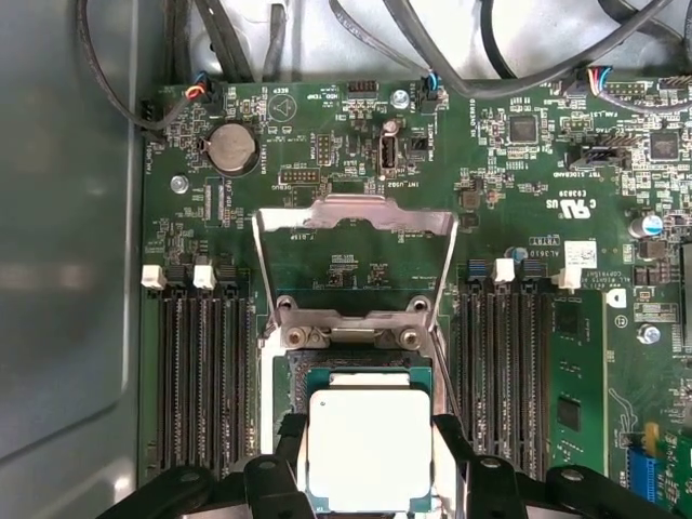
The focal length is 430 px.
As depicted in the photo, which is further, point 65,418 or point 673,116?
point 673,116

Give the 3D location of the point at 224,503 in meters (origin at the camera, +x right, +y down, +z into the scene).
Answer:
(-0.028, 0.055, 0.098)

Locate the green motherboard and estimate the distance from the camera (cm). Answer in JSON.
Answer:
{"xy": [323, 131], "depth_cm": 18.3}

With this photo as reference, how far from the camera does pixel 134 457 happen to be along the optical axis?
18.0 centimetres

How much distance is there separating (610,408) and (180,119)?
218 millimetres

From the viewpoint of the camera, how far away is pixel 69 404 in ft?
0.465

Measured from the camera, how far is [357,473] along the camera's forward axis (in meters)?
0.150

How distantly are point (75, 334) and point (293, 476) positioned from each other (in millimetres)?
93

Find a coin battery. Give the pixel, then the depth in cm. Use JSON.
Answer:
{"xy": [229, 146], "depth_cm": 17.8}

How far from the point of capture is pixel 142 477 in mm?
178

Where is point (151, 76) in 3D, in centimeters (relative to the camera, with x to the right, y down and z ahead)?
(-8.6, -8.4, 19.0)

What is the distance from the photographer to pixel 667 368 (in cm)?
17.3

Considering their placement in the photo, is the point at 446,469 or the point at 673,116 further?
the point at 673,116

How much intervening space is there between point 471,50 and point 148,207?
160 millimetres

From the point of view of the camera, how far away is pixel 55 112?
0.445 feet

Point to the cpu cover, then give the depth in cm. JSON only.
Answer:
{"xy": [355, 216], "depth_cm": 18.2}

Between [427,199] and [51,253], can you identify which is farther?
[427,199]

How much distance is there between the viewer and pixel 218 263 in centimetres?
18.2

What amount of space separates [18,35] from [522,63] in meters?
0.191

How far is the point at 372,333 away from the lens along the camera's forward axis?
172 millimetres
